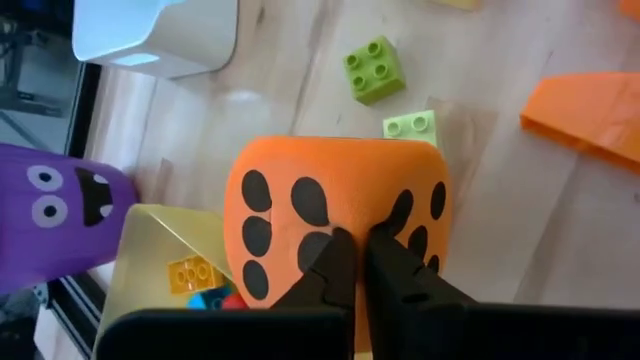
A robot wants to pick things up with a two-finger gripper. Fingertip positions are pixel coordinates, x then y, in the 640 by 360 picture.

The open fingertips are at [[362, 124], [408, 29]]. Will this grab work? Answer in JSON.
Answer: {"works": true}

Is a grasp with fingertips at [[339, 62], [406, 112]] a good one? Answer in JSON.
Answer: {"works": true}

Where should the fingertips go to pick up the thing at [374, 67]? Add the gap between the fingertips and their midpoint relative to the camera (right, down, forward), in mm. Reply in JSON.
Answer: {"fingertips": [[344, 92], [416, 56]], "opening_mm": 55, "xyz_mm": [38, -74, 221]}

